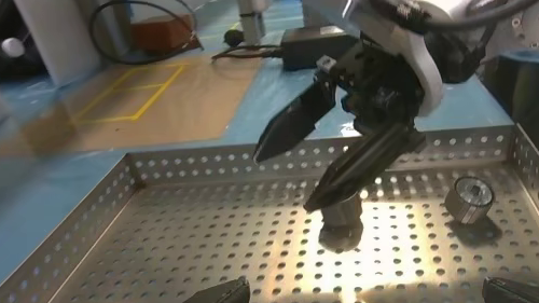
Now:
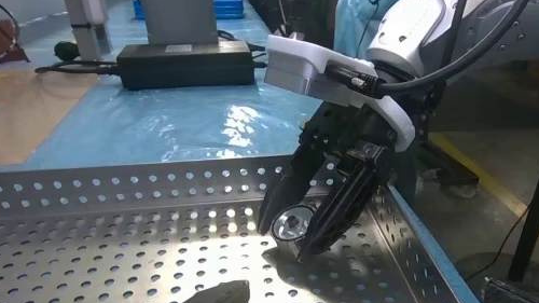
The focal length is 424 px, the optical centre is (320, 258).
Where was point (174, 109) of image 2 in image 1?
hidden
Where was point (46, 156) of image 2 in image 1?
[236, 132]
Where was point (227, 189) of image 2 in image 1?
hidden
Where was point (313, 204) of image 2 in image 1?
[466, 174]
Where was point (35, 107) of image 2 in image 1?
[216, 89]
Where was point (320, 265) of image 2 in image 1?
[476, 226]
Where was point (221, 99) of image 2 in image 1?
hidden
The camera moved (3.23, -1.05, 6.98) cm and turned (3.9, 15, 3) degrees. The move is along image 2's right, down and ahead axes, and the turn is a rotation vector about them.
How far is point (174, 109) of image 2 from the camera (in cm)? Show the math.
Same point in image 1: hidden, so can't triangulate
Depth by eye ≈ 56.2 cm
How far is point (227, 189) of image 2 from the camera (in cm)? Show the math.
Same point in image 1: hidden, so can't triangulate
Depth by eye ≈ 35.5 cm
